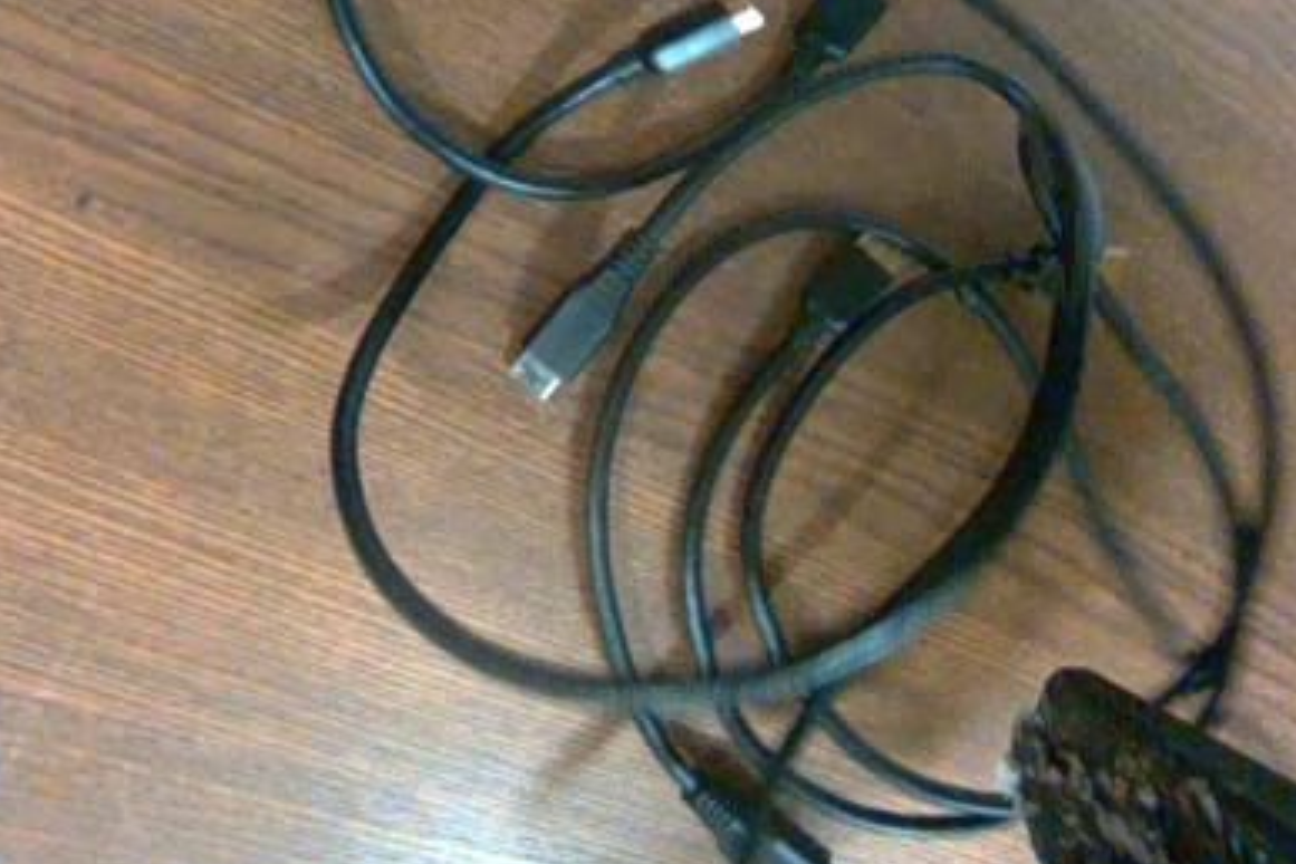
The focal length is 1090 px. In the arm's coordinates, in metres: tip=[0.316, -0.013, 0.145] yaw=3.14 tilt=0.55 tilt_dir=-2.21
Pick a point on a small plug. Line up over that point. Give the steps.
Small plug: pixel (848, 8)
Going straight down, the gripper lands at: (283, 467)
Offset right in the image: about 0.145 m
Offset up in the image: about 0.116 m
Image right, in the arm's axes = (cos(yaw), sin(yaw)) = (cos(3.14), sin(3.14)) = (-1.000, 0.002)
Image up, in the arm's axes = (-sin(yaw), cos(yaw)) = (-0.002, -1.000)
Move = offset right * image right + offset up * image up = 0.145 * (-1.000, 0.002) + 0.116 * (-0.002, -1.000) = (-0.145, -0.116) m
New position = tip + move = (0.316, -0.013) + (-0.145, -0.116) = (0.171, -0.129) m
Length of the move = sqrt((-0.145)^2 + (-0.116)^2) = 0.186 m
Lined up already (within 0.02 m)? 0.186 >= 0.02, so no
